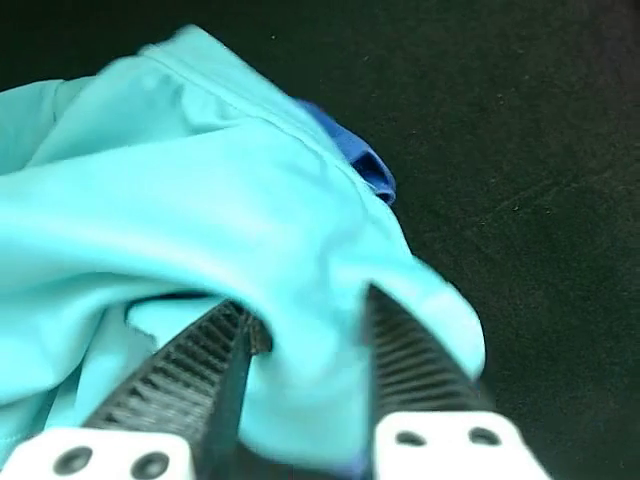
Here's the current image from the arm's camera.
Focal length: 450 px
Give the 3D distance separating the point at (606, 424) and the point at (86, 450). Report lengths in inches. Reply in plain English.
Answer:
The distance separating the point at (606, 424) and the point at (86, 450) is roughly 10.7 inches.
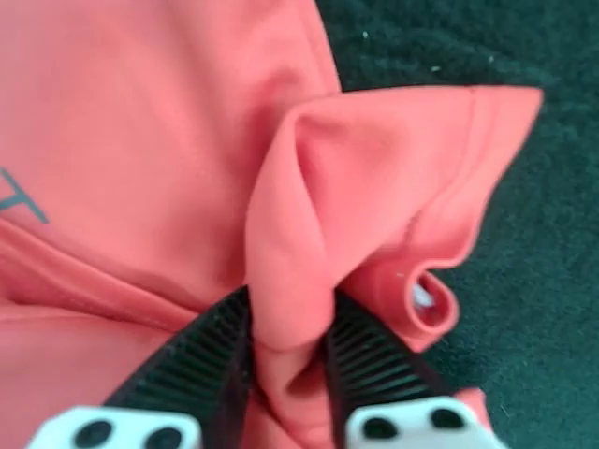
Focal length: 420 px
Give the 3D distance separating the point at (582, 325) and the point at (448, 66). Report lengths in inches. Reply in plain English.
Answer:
The distance separating the point at (582, 325) and the point at (448, 66) is roughly 3.8 inches.
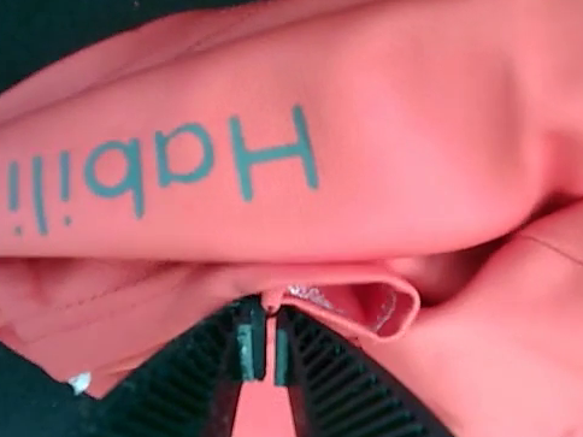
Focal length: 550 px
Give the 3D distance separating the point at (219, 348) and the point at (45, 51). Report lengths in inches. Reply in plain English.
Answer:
The distance separating the point at (219, 348) and the point at (45, 51) is roughly 4.8 inches.
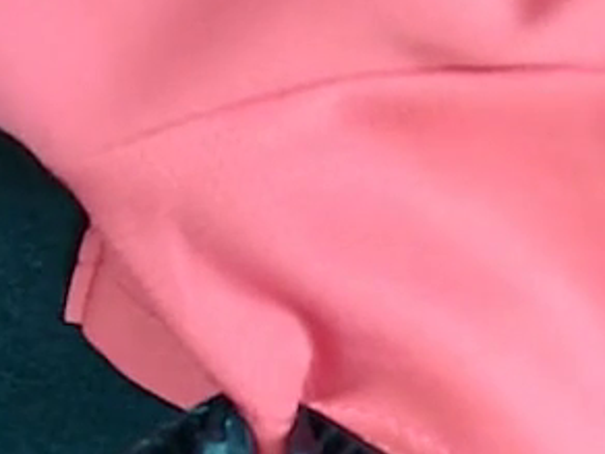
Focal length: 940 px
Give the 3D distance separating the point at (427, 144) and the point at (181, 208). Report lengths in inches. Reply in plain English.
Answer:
The distance separating the point at (427, 144) and the point at (181, 208) is roughly 1.4 inches.
